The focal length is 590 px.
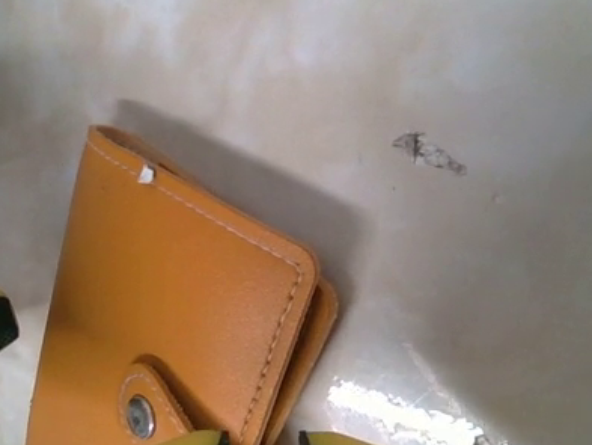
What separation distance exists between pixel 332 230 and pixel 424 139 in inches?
1.01

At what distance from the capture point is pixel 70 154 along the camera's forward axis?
0.17 meters

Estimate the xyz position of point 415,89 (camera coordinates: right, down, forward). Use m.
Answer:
(0.021, -0.023, 0.105)

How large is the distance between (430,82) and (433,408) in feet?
0.19

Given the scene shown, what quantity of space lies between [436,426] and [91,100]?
120 millimetres

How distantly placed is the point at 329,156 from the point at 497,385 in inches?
2.02

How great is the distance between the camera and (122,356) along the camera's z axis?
13.8 centimetres

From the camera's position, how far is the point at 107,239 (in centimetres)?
13.8

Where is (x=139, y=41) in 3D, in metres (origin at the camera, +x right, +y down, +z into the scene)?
(-0.039, -0.045, 0.146)

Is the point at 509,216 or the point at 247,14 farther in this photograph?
the point at 247,14

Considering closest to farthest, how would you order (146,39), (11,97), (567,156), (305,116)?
(567,156) < (305,116) < (146,39) < (11,97)

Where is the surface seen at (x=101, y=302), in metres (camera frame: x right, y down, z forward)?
(-0.047, 0.019, 0.141)

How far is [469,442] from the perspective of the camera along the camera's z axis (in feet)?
0.34

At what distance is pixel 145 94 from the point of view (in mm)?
147

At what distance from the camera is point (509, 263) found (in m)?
0.10

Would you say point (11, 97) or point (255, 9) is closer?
point (255, 9)

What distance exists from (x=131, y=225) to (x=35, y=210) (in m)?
0.07

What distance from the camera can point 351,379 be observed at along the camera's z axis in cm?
11.8

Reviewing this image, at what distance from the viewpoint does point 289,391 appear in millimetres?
118

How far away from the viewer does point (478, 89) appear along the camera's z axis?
0.323 feet

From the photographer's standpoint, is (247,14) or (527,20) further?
(247,14)

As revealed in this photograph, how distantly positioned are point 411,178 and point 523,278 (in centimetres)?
2.5

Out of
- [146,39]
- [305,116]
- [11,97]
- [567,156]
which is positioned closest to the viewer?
[567,156]
